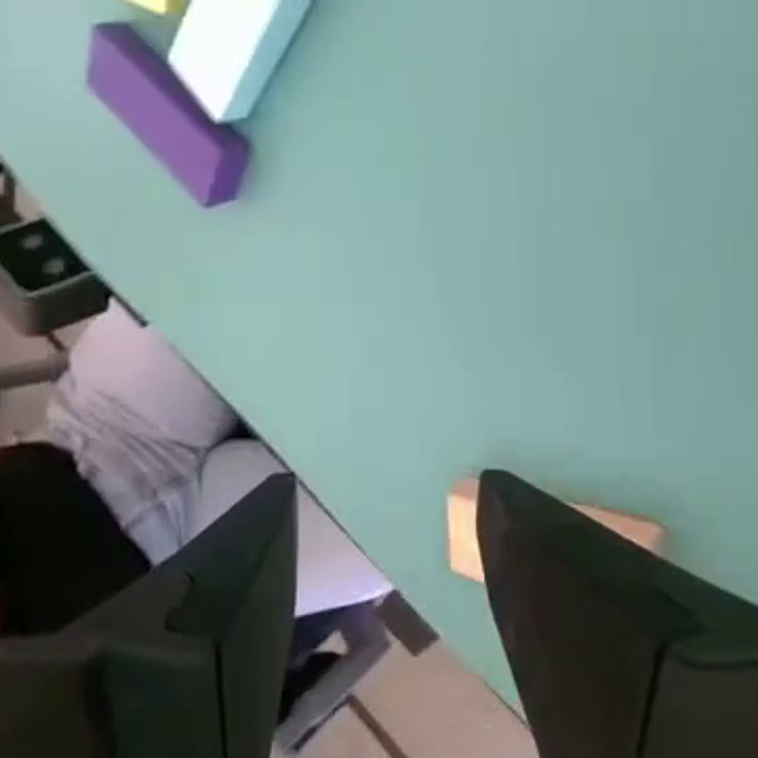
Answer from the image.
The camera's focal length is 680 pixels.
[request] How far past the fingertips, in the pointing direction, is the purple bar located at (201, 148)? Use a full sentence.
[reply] Ignoring sideways offset, the purple bar located at (201, 148) is ahead of the fingertips along the tool axis by 5.9 inches.
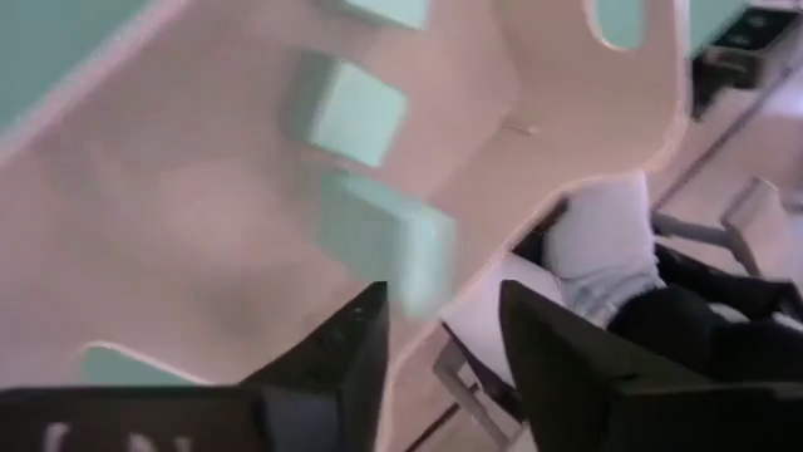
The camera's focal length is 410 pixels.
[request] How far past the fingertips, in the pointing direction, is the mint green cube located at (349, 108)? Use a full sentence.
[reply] Ignoring sideways offset, the mint green cube located at (349, 108) is ahead of the fingertips along the tool axis by 2.4 inches.
